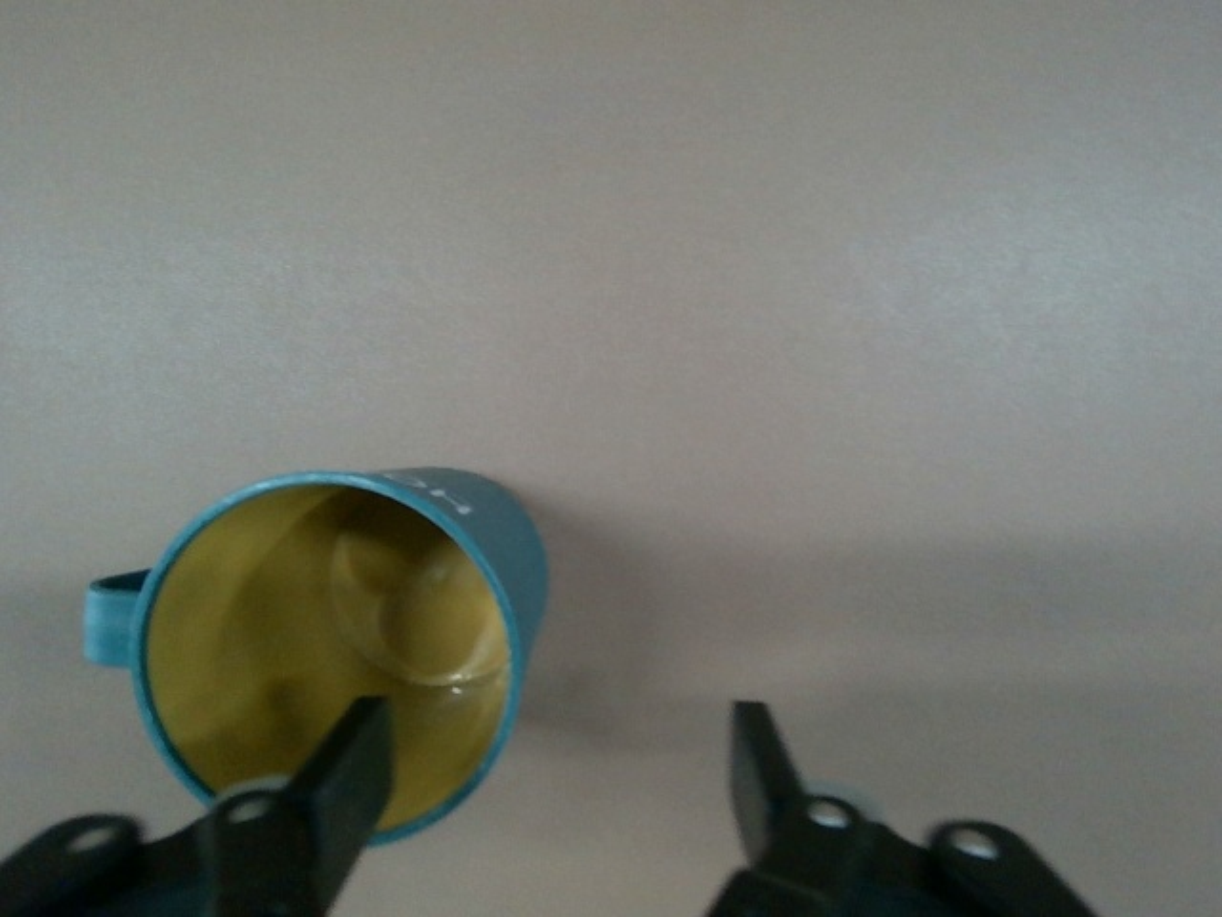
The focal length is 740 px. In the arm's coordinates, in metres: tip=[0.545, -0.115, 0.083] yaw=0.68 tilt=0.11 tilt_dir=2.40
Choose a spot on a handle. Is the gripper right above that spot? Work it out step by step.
Handle: at (111, 597)
Where the gripper would land: (585, 637)
Gap right in the picture ≈ -0.107 m
Gap up in the picture ≈ 0.029 m
Picture right, in the arm's axes = (cos(yaw), sin(yaw)) = (cos(0.68), sin(0.68)) = (0.778, 0.629)
Picture up, in the arm's axes = (-sin(yaw), cos(yaw)) = (-0.629, 0.778)
Move = gap right * picture right + gap up * picture up = -0.107 * (0.778, 0.629) + 0.029 * (-0.629, 0.778) = (-0.101, -0.045) m
Target = tip + move = (0.545, -0.115) + (-0.101, -0.045) = (0.444, -0.160) m
Distance to move = sqrt((-0.101)^2 + (-0.045)^2) = 0.111 m
Lined up (within 0.02 m)? 0.111 >= 0.02, so no
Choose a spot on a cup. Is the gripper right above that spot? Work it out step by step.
Cup: at (319, 591)
Where the gripper would land: (585, 637)
Gap right in the picture ≈ -0.086 m
Gap up in the picture ≈ 0.017 m
Picture right, in the arm's axes = (cos(yaw), sin(yaw)) = (cos(0.68), sin(0.68)) = (0.778, 0.629)
Picture up, in the arm's axes = (-sin(yaw), cos(yaw)) = (-0.629, 0.778)
Move = gap right * picture right + gap up * picture up = -0.086 * (0.778, 0.629) + 0.017 * (-0.629, 0.778) = (-0.078, -0.041) m
Target = tip + move = (0.545, -0.115) + (-0.078, -0.041) = (0.467, -0.156) m
Distance to move = sqrt((-0.078)^2 + (-0.041)^2) = 0.088 m
Lined up (within 0.02 m)? 0.088 >= 0.02, so no
